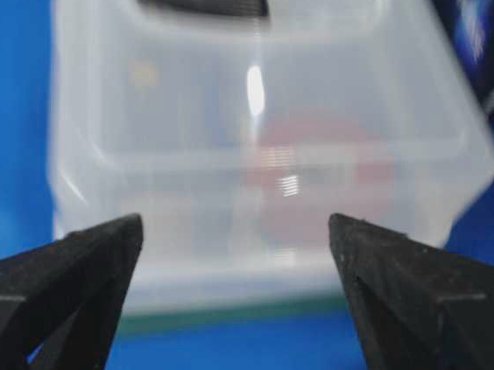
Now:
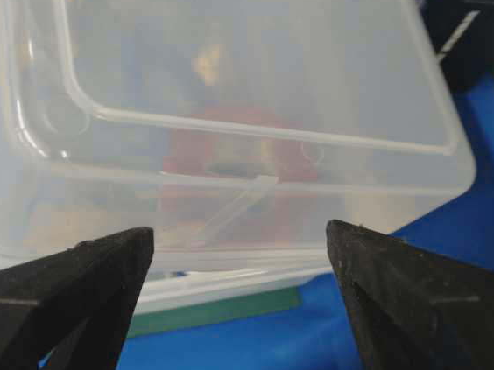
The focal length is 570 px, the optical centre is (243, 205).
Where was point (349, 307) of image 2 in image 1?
on the gripper
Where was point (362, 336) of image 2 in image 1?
on the gripper
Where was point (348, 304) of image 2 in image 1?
on the gripper
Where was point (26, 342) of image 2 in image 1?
on the gripper
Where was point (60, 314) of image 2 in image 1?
on the gripper
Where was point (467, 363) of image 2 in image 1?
on the gripper
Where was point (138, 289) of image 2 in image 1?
on the gripper
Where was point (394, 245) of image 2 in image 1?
on the gripper
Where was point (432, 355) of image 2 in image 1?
on the gripper
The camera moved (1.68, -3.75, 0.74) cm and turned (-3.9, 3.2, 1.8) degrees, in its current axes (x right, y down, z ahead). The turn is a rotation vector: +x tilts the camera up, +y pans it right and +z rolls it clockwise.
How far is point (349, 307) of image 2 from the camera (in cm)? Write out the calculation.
Match in image 1: it moves with the camera, so can't triangulate
Depth ≈ 13.4 cm
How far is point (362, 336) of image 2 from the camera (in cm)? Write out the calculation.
Match in image 1: it moves with the camera, so can't triangulate
Depth ≈ 12.6 cm
